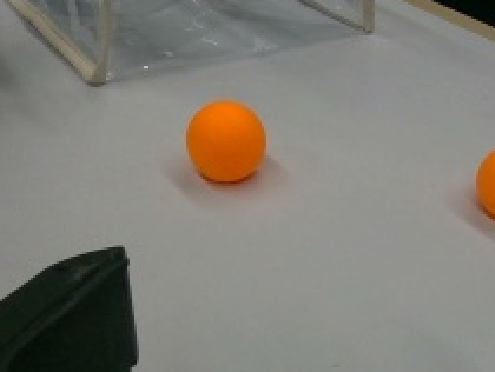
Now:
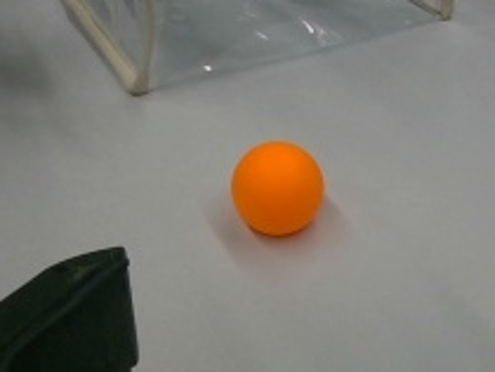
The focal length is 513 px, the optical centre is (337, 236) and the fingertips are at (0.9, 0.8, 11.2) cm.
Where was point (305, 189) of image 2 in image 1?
[251, 140]
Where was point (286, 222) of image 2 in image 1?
[235, 167]
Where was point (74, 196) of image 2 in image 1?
[41, 161]
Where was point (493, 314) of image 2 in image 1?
[414, 233]
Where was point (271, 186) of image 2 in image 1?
[222, 135]
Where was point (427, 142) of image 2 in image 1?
[355, 118]
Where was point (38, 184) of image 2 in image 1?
[8, 153]
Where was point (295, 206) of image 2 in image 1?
[243, 153]
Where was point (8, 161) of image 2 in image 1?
out of view
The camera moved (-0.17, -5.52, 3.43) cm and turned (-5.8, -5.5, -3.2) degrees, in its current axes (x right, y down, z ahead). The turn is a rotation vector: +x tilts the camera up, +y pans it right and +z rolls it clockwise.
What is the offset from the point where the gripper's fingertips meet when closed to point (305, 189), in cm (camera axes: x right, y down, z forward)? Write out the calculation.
Match in image 1: (251, 140)
Lens distortion: small
With the camera's turn undone = (251, 140) rotated by (5.8, 5.5, 3.2) degrees = (306, 83)
Disparity in y = 83 - 189 = -106 px
Pixels from centre = 83 - 236 = -153 px
Depth = (focal length × move down - pixels from centre × move ahead) / disparity = (513 × (-5.52) - (-153) × 3.43) / (-106) = (-2831.76 - (-524.79)) / (-106) = -2306.97 / (-106) = 21.8 cm
Right of the camera = (x - centre x) × depth / focal length = (305 - 337) × 21.8 / 513 = -1.4 cm
Down from the camera = (y - centre y) × depth / focal length = (189 - 236) × 21.8 / 513 = -2.0 cm
From the fingertips = (right, down, depth) - fingertips = (-1.4, -2.0, 21.8) - (0.9, 0.8, 11.2) = (-2.3, -2.8, 10.6) cm
Between the fingers? no
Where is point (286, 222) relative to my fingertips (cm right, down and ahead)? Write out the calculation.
Match in image 1: (235, 167)
Lens distortion: small
With the camera's turn undone = (235, 167) rotated by (5.8, 5.5, 3.2) degrees = (289, 110)
Disparity in y = 110 - 222 = -112 px
Pixels from centre = 110 - 236 = -126 px
Depth = (focal length × move down - pixels from centre × move ahead) / disparity = (513 × (-5.52) - (-126) × 3.43) / (-112) = (-2831.76 - (-432.18)) / (-112) = -2399.58 / (-112) = 21.4 cm
Right of the camera = (x - centre x) × depth / focal length = (286 - 337) × 21.4 / 513 = -2.1 cm
Down from the camera = (y - centre y) × depth / focal length = (222 - 236) × 21.4 / 513 = -0.6 cm
From the fingertips = (right, down, depth) - fingertips = (-2.1, -0.6, 21.4) - (0.9, 0.8, 11.2) = (-3.0, -1.4, 10.2) cm
Between the fingers? no
